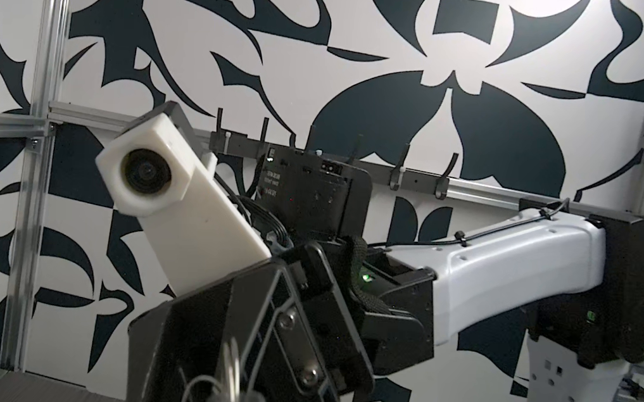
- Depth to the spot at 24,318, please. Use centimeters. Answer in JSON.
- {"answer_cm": 70.7}
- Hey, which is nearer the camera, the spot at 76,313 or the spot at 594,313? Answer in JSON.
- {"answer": "spot at 594,313"}
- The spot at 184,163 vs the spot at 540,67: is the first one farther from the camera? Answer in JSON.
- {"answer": false}
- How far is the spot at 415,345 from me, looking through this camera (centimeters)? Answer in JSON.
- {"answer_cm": 29.4}
